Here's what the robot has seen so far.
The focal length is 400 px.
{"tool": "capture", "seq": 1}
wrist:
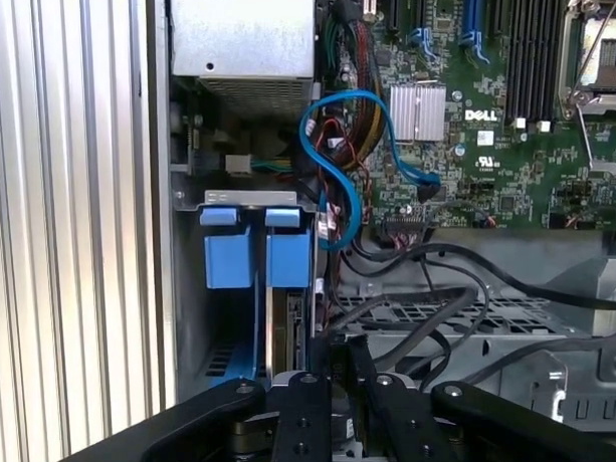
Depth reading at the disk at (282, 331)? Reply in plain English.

The distance from the camera to the disk at (282, 331) comes out to 205 millimetres.

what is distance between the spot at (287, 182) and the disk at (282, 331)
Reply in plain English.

The distance from the spot at (287, 182) to the disk at (282, 331) is 110 millimetres.

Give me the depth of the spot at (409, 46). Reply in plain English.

Seen from the camera, the spot at (409, 46) lies at a depth of 315 millimetres.

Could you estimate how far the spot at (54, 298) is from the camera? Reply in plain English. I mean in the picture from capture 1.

The spot at (54, 298) lies at roughly 340 millimetres from the camera.

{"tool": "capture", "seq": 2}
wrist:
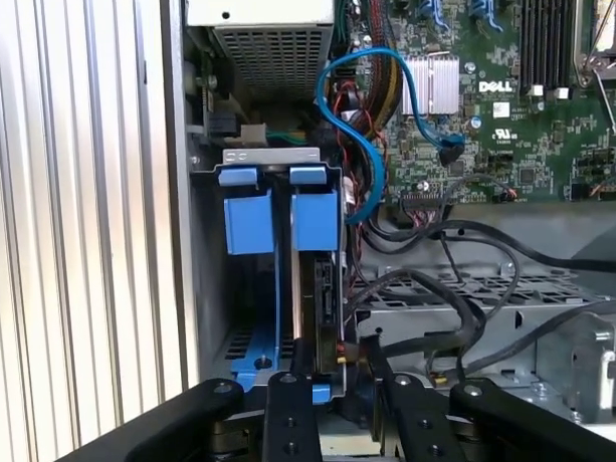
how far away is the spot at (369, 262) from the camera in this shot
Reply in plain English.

From the viewpoint of this photo, the spot at (369, 262) is 336 millimetres away.

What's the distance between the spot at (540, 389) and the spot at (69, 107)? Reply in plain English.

The estimated distance from the spot at (69, 107) to the spot at (540, 389) is 391 millimetres.

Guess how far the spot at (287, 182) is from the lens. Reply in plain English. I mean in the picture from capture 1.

The scene depth at the spot at (287, 182) is 275 millimetres.

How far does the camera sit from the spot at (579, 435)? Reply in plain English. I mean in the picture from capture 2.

The camera sees the spot at (579, 435) at a depth of 84 millimetres.

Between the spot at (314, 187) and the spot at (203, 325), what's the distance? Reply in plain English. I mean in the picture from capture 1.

The spot at (314, 187) and the spot at (203, 325) are 119 millimetres apart.

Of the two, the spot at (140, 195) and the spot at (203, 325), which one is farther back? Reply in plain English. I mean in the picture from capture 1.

Depth comparison of the spot at (140, 195) and the spot at (203, 325): the farther is the spot at (140, 195).

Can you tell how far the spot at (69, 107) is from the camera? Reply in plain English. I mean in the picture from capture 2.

The z-distance from the camera to the spot at (69, 107) is 316 millimetres.

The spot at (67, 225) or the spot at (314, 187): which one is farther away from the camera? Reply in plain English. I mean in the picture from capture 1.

Between the spot at (67, 225) and the spot at (314, 187), the greater distance from the camera belongs to the spot at (67, 225).

